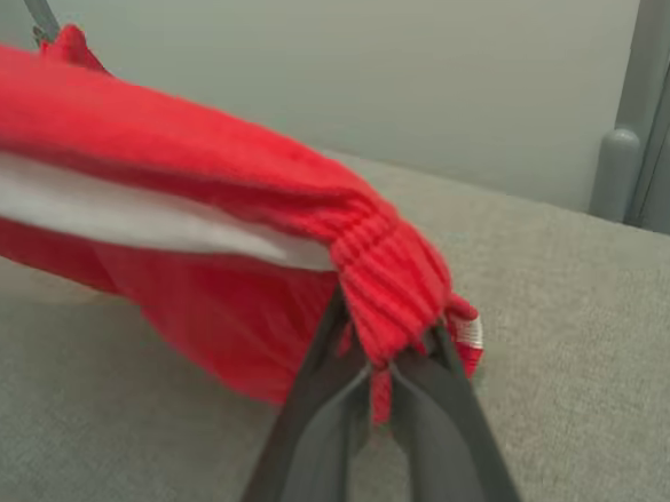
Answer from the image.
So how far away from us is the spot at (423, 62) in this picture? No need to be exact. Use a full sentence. The range from the camera to the spot at (423, 62) is 619 mm.
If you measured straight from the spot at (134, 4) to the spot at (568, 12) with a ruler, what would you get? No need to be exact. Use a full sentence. Between the spot at (134, 4) and the spot at (568, 12), the distance is 593 mm.
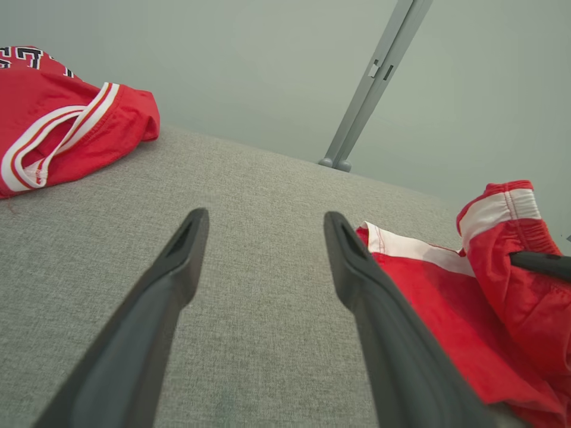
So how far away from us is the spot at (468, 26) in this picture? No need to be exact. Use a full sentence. The range from the camera to the spot at (468, 26) is 609 mm.
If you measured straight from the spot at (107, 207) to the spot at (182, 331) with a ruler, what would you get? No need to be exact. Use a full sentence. Between the spot at (107, 207) and the spot at (182, 331), the distance is 120 mm.
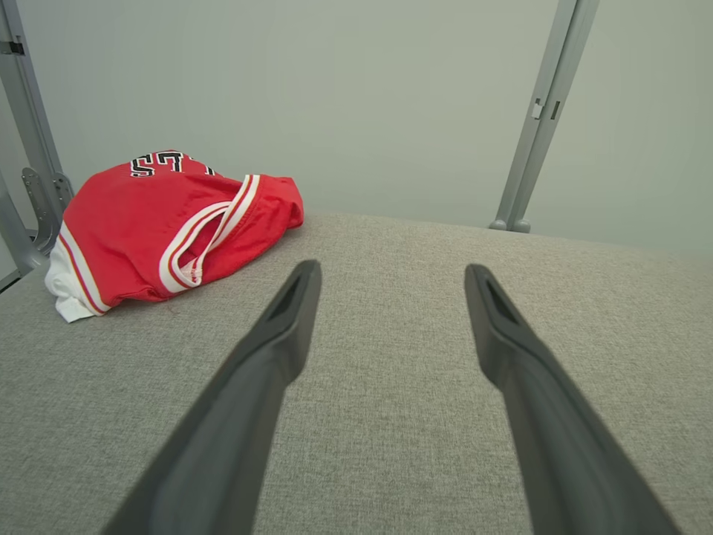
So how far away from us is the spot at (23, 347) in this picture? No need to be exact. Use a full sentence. The range from the camera to the spot at (23, 347) is 243 mm.
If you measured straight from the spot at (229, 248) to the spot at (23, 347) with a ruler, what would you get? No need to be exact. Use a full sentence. Between the spot at (229, 248) and the spot at (23, 347), the distance is 150 mm.
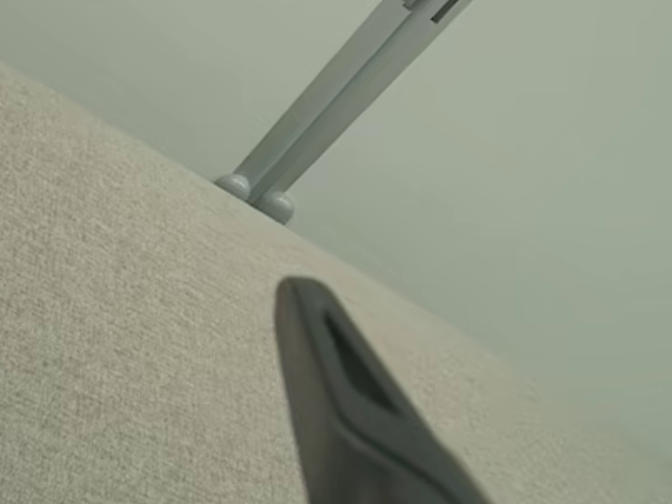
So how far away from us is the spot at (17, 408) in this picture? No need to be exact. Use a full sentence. The range from the camera to the spot at (17, 408) is 233 mm.
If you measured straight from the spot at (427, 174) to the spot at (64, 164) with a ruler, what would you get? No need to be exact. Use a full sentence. Between the spot at (427, 174) and the spot at (64, 164), the distance is 554 mm.
